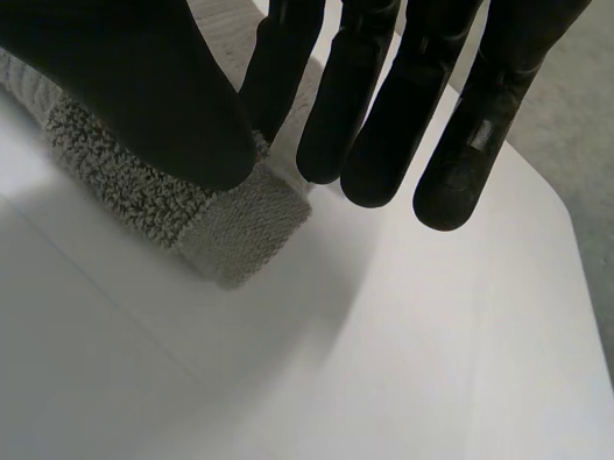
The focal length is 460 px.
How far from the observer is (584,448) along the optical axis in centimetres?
24.1

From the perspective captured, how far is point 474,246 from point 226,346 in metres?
0.214

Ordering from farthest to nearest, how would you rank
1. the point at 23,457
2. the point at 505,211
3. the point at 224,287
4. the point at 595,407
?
the point at 505,211 → the point at 595,407 → the point at 224,287 → the point at 23,457

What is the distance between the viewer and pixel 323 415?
0.478 feet

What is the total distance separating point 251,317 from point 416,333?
0.087 m

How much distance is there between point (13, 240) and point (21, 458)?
52mm

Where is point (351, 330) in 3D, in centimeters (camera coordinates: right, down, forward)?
(1.7, 3.9, 17.8)

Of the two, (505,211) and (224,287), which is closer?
(224,287)

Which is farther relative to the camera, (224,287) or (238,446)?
(224,287)

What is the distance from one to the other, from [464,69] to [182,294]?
20.71 inches

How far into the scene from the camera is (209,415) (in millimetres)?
123

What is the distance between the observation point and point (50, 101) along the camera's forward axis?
132 mm

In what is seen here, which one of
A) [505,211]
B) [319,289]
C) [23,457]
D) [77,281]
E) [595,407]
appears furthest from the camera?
[505,211]

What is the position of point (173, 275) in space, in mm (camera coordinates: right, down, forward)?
(-41, 14, 141)

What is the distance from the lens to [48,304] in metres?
0.112

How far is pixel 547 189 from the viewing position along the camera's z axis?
551mm

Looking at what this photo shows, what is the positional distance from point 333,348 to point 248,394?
0.138ft

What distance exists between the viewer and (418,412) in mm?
175

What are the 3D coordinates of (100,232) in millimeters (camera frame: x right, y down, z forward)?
(-60, 1, 133)

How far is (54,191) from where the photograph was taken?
0.132 metres

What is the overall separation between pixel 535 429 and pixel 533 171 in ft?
1.354

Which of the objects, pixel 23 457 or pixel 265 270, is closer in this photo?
pixel 23 457

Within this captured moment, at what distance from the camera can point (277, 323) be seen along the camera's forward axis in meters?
0.157
